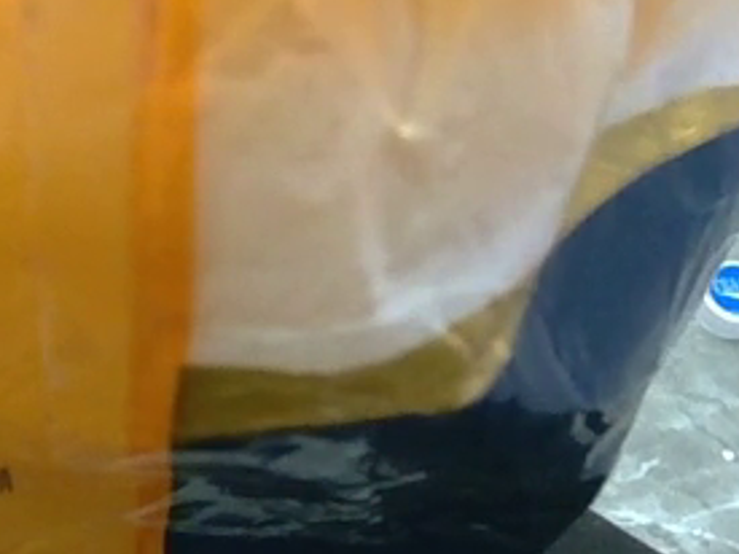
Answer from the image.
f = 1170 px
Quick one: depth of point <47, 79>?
2 inches.
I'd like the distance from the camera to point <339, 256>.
2 inches.
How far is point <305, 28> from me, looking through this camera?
2 inches.
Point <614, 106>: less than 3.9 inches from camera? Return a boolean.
True
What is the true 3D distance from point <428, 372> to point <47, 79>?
1 inch.
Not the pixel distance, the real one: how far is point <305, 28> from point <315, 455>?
1 inch.
